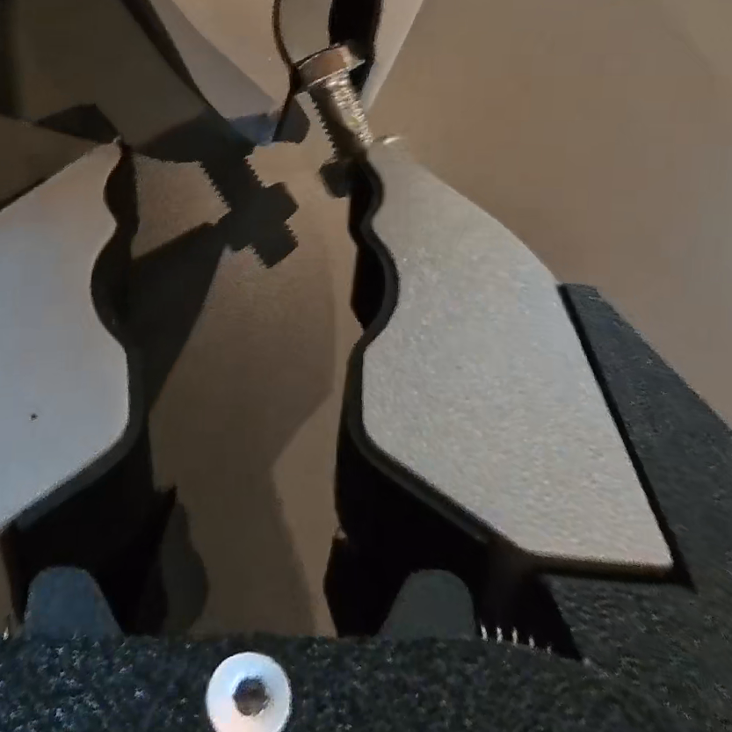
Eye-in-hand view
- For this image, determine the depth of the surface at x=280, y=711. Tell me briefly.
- Looks like 0.05 metres.
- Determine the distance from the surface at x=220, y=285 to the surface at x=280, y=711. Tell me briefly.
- That's roughly 0.11 metres.
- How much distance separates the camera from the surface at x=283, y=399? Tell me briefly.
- It's roughly 0.16 metres from the lens.
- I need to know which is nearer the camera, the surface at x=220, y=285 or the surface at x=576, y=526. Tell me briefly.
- The surface at x=576, y=526, by the look of it.
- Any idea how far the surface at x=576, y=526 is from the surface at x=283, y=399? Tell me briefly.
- roughly 0.10 metres
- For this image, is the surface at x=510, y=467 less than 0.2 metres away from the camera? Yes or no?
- yes
